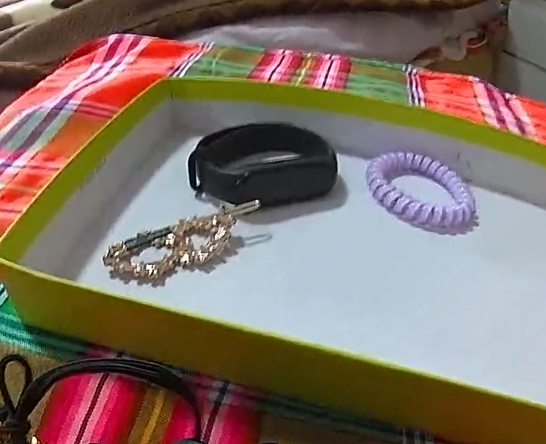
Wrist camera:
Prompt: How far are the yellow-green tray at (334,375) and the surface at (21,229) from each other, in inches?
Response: 4.5 in.

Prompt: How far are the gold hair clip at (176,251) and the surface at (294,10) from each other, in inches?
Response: 18.3 in.

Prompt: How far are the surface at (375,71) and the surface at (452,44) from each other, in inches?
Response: 21.7 in.

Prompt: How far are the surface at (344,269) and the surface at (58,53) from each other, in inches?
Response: 16.4 in.

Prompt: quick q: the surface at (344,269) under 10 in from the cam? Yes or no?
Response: Yes.

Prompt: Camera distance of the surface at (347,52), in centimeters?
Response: 57.0 cm.

